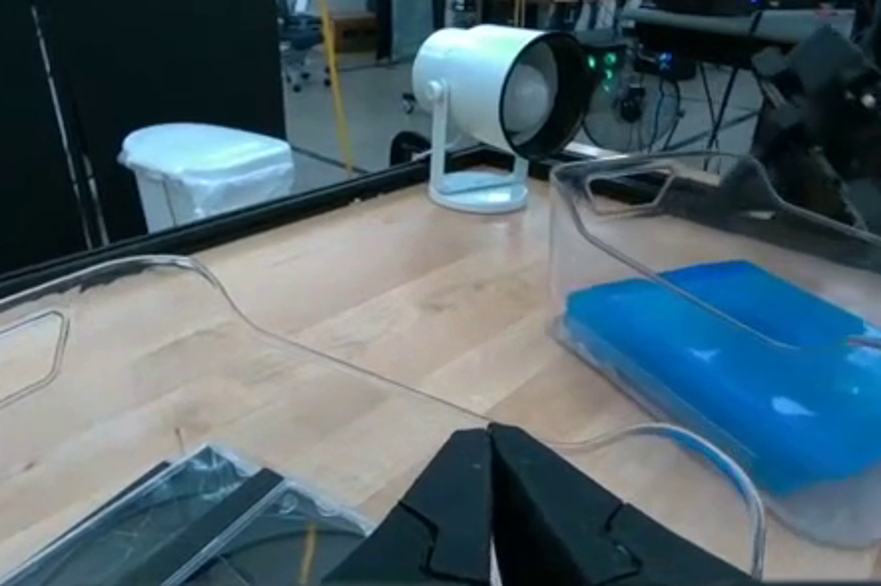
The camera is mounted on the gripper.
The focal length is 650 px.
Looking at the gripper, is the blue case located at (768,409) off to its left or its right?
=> right
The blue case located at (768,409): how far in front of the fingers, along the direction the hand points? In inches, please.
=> 8.0 in along the approach axis.
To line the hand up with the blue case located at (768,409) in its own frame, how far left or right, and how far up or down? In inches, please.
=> It's 6.6 in to the right and 3.8 in down in the gripper's frame.
